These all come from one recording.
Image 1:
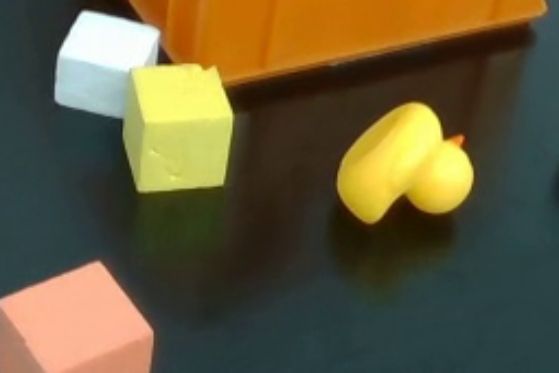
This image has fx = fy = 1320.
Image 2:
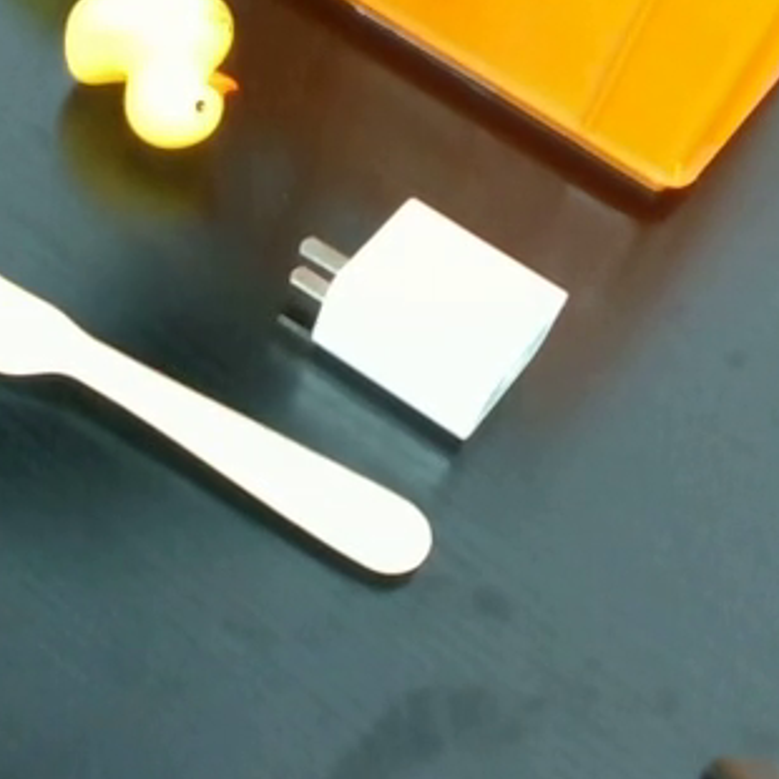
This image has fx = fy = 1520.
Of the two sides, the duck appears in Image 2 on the left.
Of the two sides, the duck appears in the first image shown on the right.
